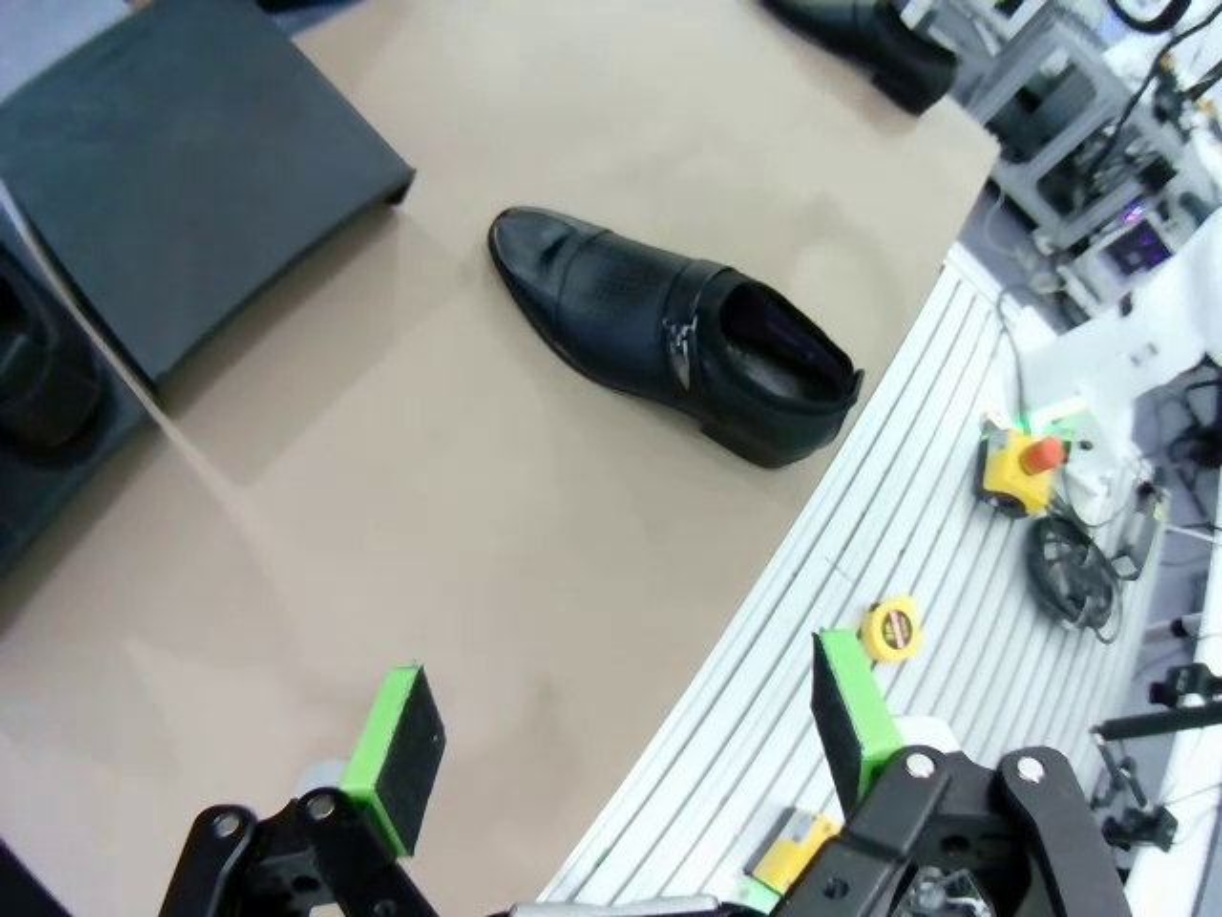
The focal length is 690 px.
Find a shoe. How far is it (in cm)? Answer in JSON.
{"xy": [690, 335], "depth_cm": 41.5}
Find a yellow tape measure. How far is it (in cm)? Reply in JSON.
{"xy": [892, 629], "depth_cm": 61.9}
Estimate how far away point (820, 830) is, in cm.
50.7
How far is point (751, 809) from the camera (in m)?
0.55
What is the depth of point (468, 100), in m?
0.52
